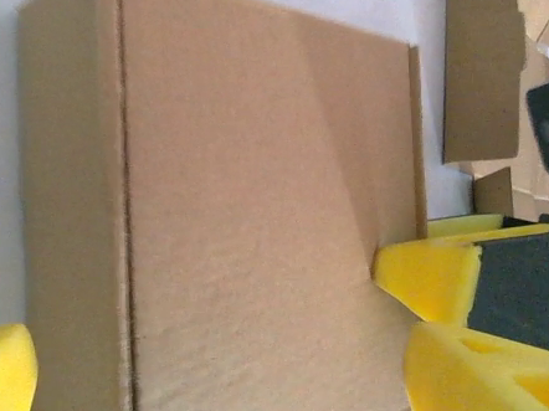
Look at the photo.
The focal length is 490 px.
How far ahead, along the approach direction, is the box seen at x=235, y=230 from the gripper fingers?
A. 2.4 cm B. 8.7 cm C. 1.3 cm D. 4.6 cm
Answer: D
